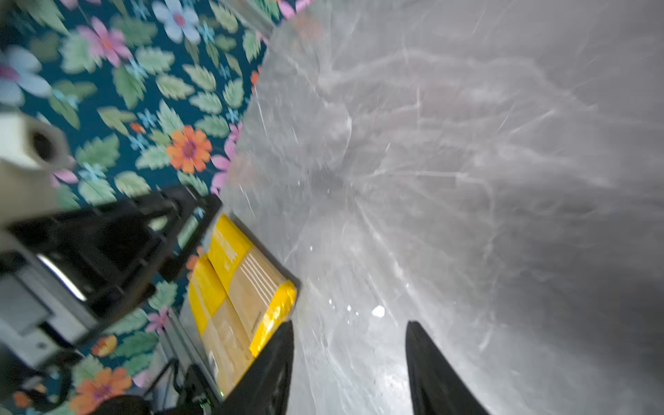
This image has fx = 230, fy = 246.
The gripper tips — how far from the yellow pack @ 261,293? Measure in centimeters. A rough figure will do. Reply in plain English.
About 24 centimeters.
